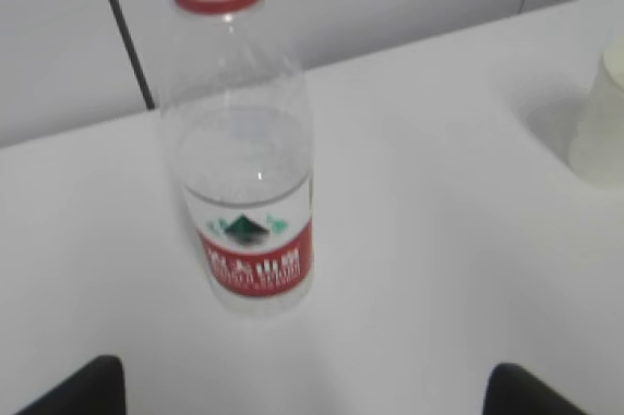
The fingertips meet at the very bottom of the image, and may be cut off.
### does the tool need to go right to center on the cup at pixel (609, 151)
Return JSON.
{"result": true}

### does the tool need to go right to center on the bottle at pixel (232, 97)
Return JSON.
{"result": false}

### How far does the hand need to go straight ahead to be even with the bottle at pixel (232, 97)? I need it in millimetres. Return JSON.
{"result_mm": 114}

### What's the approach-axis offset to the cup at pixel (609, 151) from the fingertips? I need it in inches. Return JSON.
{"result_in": 10.3}

